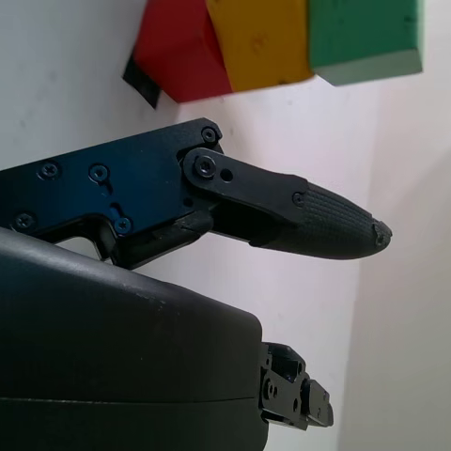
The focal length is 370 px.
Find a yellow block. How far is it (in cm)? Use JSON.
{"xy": [262, 33], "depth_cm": 17.4}
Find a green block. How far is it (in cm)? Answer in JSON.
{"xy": [362, 39], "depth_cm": 16.0}
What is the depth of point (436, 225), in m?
0.71
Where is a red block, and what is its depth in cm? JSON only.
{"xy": [177, 52], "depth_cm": 18.6}
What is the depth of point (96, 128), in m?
0.18
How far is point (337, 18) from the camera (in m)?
0.16
